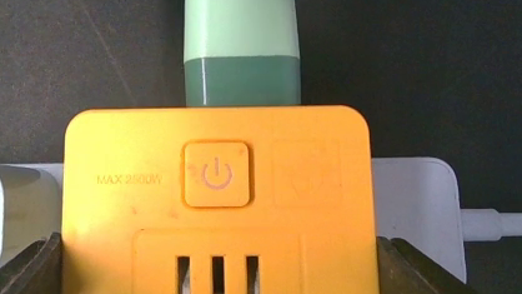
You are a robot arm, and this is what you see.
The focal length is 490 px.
(1) The power button at pixel x=216, y=165: how wide (cm)? Number only.
Solution: 1.2
(2) the depth at the power button at pixel x=216, y=165 (cm)? Number only.
Solution: 9.2
